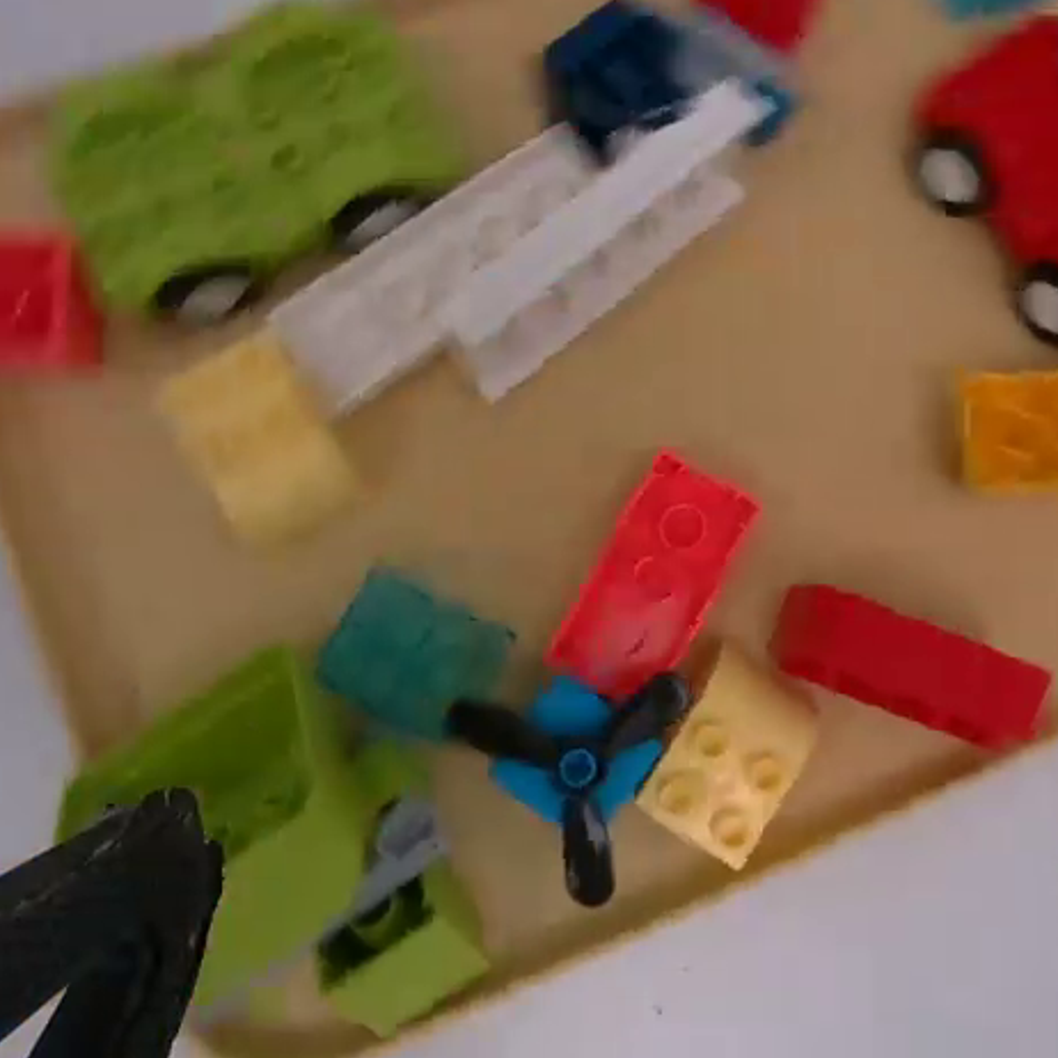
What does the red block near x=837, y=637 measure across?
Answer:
2.4 cm.
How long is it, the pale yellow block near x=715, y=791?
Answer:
4.5 cm.
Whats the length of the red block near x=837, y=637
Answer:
6.9 cm.
